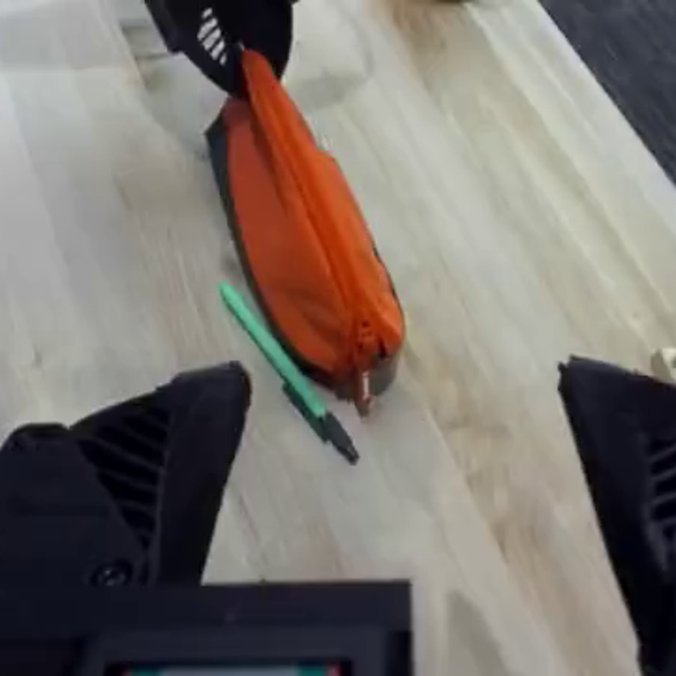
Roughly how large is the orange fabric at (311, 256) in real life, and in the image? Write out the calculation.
Actual size ≈ 19.2 cm
Edge pixels: (246, 102), (361, 374)
Size in the image = sqrt((361 - 246)^2 + (374 - 102)^2) = 295 px
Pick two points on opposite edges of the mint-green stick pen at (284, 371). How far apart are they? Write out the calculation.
Actual size ≈ 14.5 cm
Edge pixels: (220, 286), (354, 463)
Size in the image = sqrt((354 - 220)^2 + (463 - 286)^2) = 222 px
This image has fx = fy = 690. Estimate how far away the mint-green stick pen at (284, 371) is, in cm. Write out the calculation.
Depth = focal length * actual size / size in the image = 690 * 14.5 / 222 = 45.1 cm
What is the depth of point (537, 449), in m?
0.456
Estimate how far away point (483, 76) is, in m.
0.626
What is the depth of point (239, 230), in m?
0.454
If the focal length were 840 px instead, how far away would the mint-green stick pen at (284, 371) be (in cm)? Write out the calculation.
Depth = focal length * actual size / size in the image = 840 * 14.5 / 222 = 54.9 cm
